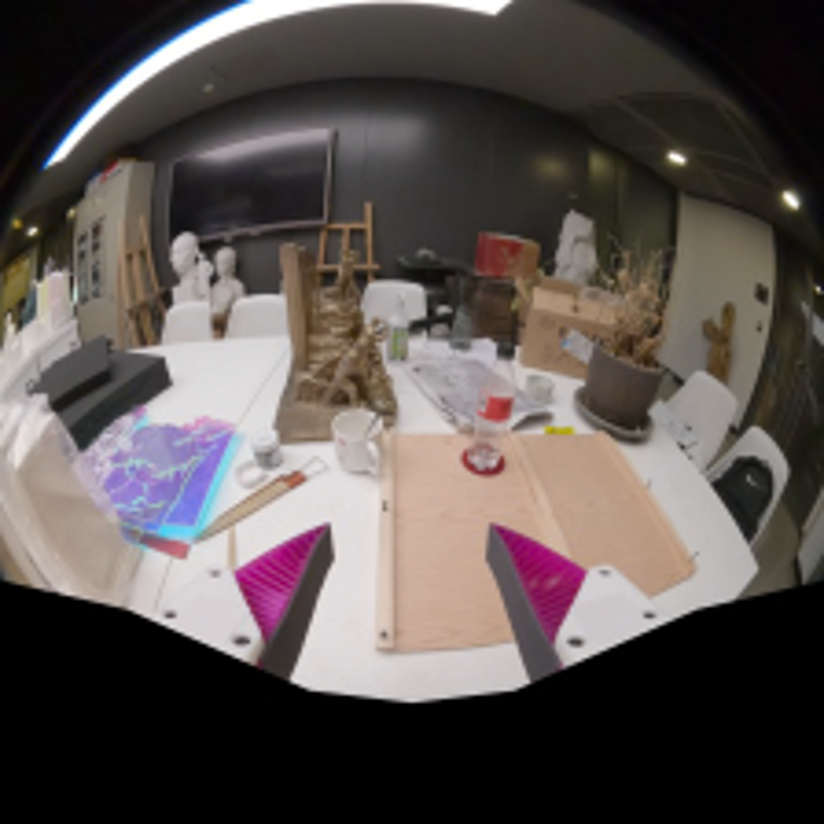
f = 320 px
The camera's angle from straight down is 57°.
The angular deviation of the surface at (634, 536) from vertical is 90°.
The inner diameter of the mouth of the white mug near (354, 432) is 3.2 inches.
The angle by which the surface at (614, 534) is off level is 1°.
